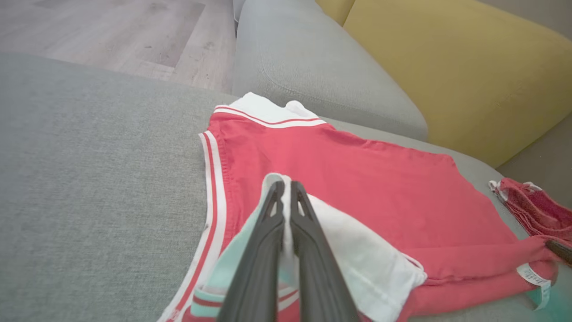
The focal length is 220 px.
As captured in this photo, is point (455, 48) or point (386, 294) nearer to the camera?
point (386, 294)

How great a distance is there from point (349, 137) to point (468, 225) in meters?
0.19

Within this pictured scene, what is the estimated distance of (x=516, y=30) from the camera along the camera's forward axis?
0.54m

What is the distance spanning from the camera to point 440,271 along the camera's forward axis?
0.638ft

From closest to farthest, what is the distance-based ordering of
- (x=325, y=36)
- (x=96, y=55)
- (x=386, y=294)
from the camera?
1. (x=386, y=294)
2. (x=325, y=36)
3. (x=96, y=55)

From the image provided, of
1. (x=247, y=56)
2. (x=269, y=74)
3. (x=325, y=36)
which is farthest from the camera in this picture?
(x=325, y=36)

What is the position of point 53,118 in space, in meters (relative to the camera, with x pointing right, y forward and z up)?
(-0.206, 0.183, 0.047)

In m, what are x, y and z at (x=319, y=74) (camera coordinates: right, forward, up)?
(0.083, 0.538, 0.238)

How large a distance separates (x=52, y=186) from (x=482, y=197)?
50.9cm

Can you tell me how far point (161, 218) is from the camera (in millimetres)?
156

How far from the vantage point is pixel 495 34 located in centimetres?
57.4

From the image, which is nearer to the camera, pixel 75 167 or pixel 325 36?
pixel 75 167

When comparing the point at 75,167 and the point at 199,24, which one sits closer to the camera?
the point at 75,167

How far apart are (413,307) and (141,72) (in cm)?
112.0

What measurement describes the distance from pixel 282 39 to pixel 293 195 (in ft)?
2.17

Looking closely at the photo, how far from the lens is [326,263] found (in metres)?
0.06

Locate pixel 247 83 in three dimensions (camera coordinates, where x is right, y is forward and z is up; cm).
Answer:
(-9.6, 53.9, 21.7)

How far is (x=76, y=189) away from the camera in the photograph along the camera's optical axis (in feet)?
0.49

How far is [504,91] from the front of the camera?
21.42 inches

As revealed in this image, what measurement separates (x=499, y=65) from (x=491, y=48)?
6.3 cm

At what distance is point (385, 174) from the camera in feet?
0.93

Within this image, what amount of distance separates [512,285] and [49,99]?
51.0 centimetres

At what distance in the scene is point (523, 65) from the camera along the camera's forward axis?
51.1 cm
